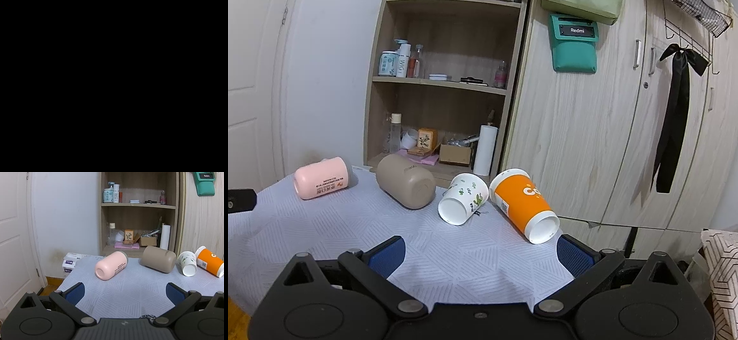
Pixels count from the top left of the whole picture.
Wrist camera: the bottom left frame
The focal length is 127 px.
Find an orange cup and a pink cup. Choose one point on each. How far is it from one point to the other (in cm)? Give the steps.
Orange cup: at (211, 262), depth: about 39.0 cm
Pink cup: at (111, 265), depth: about 35.9 cm
Gap across the image: about 35.8 cm
Depth gap = 39.0 - 35.9 = 3.1 cm
Distance = sqrt(gap across the image^2 + depth gap^2) = sqrt(35.8^2 + 3.1^2) = 35.9 cm
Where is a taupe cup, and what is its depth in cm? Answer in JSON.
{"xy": [159, 261], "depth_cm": 39.9}
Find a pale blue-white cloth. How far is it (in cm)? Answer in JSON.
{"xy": [131, 295], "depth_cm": 31.0}
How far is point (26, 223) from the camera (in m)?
0.988
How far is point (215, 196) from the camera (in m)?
0.574
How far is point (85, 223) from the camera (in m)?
1.119
